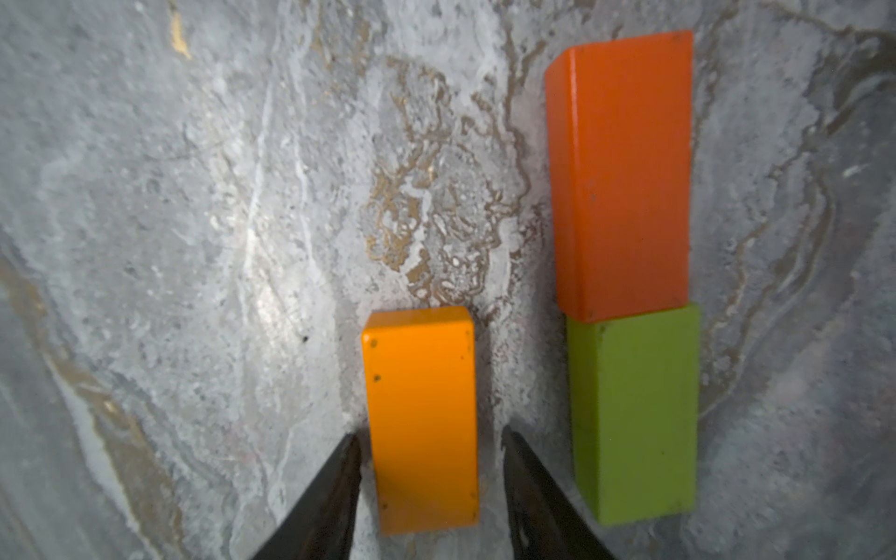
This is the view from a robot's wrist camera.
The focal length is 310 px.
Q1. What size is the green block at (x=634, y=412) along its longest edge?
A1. I'd put the green block at (x=634, y=412) at 5.9 centimeters.

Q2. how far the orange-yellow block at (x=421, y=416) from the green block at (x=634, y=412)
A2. That's roughly 5.8 centimeters.

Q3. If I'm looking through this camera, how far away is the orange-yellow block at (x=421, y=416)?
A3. About 8.1 centimeters.

